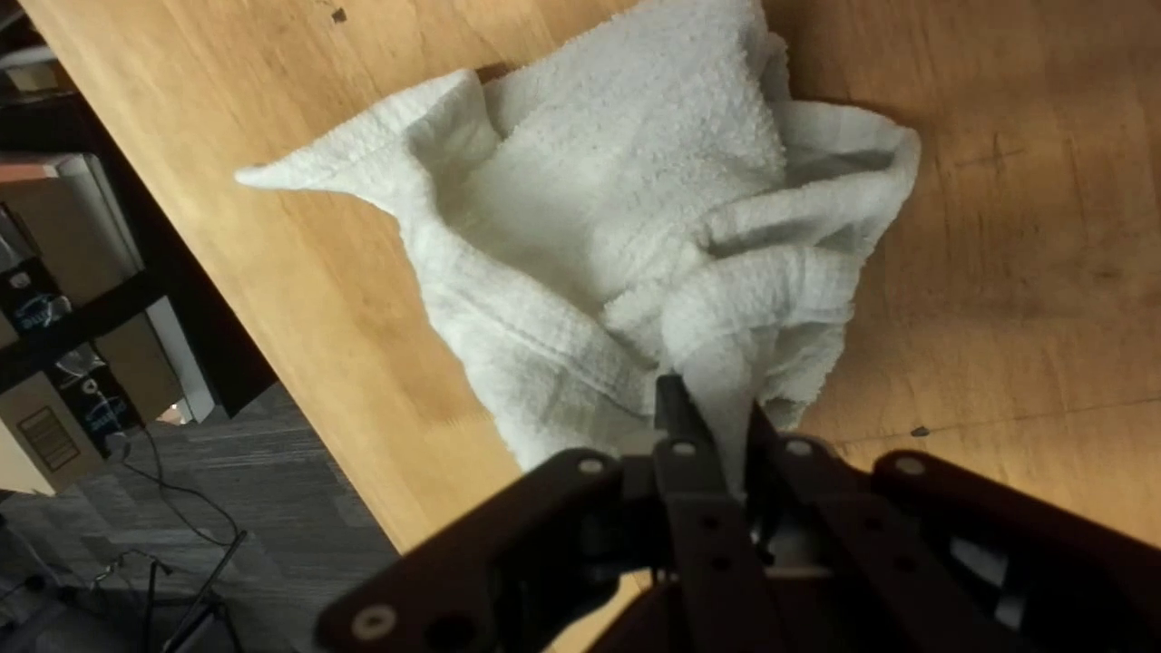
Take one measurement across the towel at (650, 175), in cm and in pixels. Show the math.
Actual size ≈ 13.2 cm
Endpoints: (461, 362), (784, 44)
Apparent size = √((784 - 461)² + (362 - 44)²) = 453 px
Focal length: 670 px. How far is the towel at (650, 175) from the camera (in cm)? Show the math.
Depth = focal length · actual size / apparent size = 670 · 13.2 / 453 = 19.5 cm
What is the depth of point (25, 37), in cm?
141.5
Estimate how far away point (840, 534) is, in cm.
9.5
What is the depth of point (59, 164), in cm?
88.1
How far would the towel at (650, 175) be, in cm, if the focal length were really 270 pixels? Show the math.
Depth = focal length · actual size / apparent size = 270 · 13.2 / 453 = 7.9 cm
